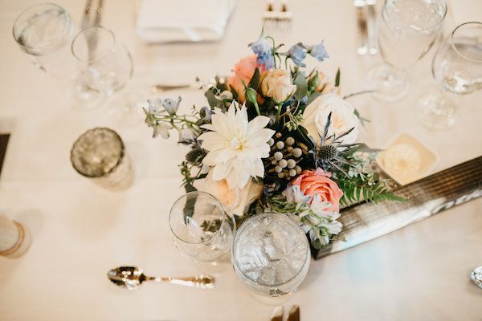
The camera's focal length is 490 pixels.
camera range to the crystal glassware at (453, 75) (m): 0.723
the clear wine glass at (53, 47) camera depth (m): 0.763
dist the stemmed water goblet at (105, 67) to the crystal glassware at (453, 75) (m): 0.520
Euclidean the white ceramic dish at (408, 159)–the table setting silverware at (139, 278) (m): 0.432
